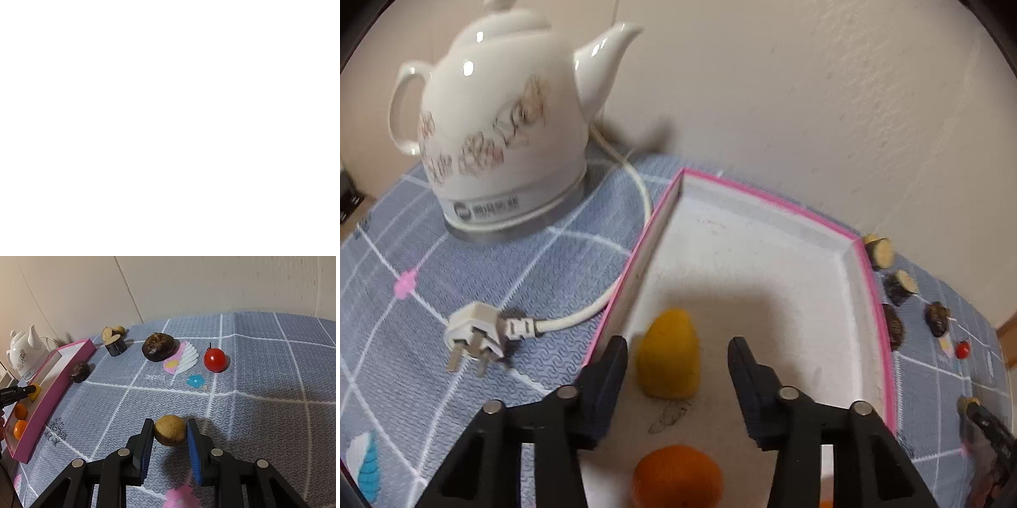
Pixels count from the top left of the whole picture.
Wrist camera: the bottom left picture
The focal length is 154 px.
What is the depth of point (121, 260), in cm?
23.0
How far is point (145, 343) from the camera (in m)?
0.214
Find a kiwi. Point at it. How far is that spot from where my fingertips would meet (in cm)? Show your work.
Where the fingertips would meet: pixel (171, 423), depth ≈ 12.9 cm
Kiwi: pixel (170, 430), depth ≈ 11.0 cm
Ahead = object depth − fingertip depth = 11.0 − 12.9 = -1.9 cm
Right of the fingertips ≈ -0.1 cm
Down from the fingertips ≈ 0.0 cm
Straight-line distance = √(ahead² + right² + down²) = √((-1.9)² + (-0.1)² + 0.0²) = 1.9 cm
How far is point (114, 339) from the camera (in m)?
0.255
